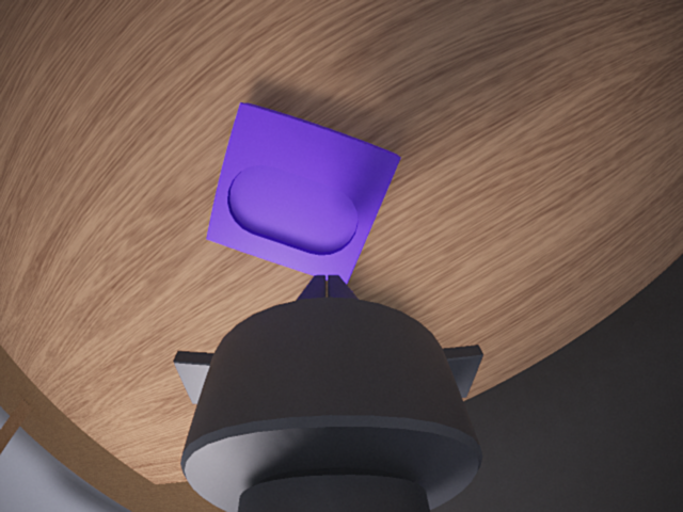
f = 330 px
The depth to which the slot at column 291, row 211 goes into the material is 0.2 inches.
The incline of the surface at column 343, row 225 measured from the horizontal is 0°.
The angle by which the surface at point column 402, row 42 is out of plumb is 90°.
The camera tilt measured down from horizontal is 65°.
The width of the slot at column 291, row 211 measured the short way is 1.6 inches.
